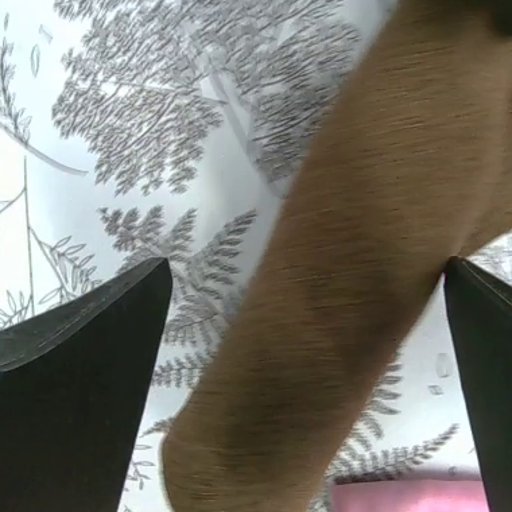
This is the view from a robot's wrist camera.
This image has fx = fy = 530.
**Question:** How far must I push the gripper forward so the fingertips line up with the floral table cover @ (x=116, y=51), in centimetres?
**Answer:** approximately 7.1 cm

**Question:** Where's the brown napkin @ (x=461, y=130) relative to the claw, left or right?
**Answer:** right

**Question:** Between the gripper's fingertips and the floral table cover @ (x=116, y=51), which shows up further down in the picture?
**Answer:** the gripper's fingertips

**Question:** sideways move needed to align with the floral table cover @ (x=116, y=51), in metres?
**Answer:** left 0.064 m

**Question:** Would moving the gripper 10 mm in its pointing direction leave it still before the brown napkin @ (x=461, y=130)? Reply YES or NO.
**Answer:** YES

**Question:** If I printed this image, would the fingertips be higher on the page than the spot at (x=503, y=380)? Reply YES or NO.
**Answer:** YES

